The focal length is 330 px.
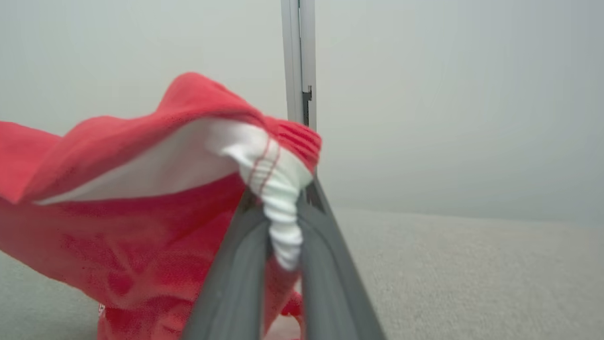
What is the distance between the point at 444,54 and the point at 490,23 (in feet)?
0.297

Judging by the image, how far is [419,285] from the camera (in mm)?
337

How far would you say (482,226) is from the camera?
0.448 m

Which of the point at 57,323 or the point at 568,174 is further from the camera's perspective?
the point at 568,174

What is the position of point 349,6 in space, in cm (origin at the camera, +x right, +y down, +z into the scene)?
(9.3, -32.2, 61.7)

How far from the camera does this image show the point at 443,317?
0.302 metres

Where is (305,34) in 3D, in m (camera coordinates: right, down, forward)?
(0.007, -0.284, 0.658)

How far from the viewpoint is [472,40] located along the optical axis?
23.43 inches

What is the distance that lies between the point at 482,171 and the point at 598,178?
0.689 ft

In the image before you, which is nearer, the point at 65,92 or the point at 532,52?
the point at 532,52

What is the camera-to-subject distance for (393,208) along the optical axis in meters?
0.771

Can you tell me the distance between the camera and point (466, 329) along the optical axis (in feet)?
0.951

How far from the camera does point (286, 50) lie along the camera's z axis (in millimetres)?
677

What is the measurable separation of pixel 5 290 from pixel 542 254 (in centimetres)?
60.4

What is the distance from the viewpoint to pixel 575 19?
54.5 cm

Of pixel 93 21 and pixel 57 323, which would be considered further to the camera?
pixel 93 21

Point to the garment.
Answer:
[128, 214]

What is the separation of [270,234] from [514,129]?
713 millimetres
